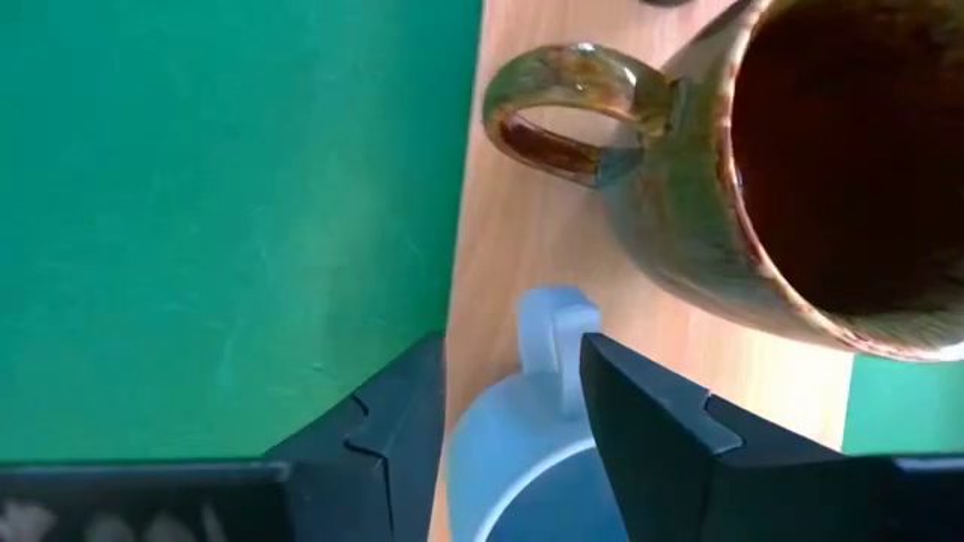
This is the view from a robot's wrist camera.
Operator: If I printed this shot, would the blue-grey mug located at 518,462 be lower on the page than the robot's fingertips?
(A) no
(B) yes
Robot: B
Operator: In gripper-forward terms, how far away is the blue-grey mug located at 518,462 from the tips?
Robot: 1.0 cm
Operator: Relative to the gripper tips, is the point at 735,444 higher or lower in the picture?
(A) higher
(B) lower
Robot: B
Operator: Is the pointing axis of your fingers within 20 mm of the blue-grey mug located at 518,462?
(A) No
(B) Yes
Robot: A
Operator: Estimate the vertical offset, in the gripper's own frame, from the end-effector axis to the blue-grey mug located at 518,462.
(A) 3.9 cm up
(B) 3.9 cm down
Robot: B
